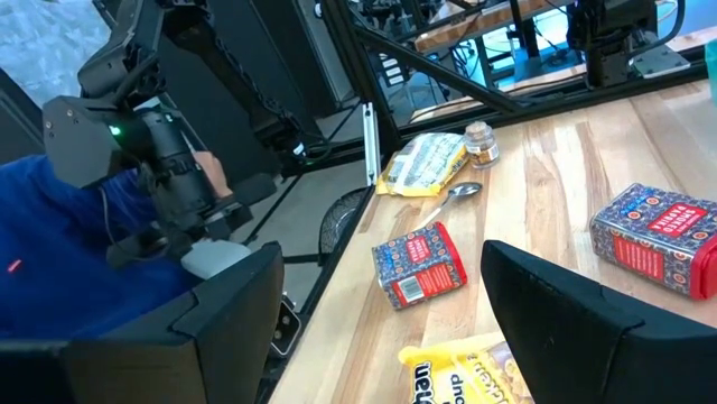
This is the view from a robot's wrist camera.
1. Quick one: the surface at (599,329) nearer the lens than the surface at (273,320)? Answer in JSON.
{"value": true}
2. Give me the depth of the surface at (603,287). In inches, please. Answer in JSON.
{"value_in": 3.1}
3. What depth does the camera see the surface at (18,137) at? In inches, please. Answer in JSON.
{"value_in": 60.1}
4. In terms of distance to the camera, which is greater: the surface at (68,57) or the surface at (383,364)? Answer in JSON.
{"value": "surface at (68,57)"}
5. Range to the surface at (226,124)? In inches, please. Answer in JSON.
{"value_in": 121.1}
